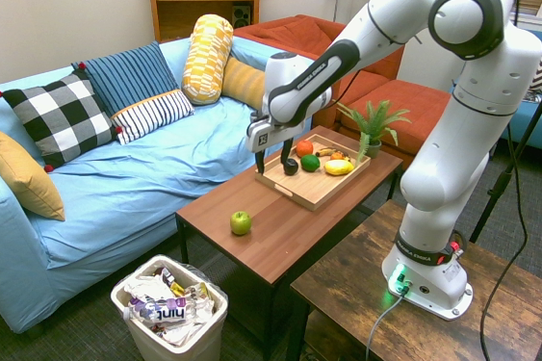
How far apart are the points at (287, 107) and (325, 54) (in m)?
0.144
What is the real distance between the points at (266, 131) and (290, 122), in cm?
16.2
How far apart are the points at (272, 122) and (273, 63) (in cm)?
16.0
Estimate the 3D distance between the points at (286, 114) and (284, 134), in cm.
22.3
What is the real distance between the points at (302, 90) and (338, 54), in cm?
11.0
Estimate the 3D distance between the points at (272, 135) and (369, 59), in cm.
36.2
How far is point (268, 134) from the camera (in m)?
1.051
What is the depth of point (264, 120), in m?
1.031
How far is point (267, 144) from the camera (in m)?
1.067
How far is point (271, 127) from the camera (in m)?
1.043
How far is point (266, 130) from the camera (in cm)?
103.4
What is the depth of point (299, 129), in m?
1.127
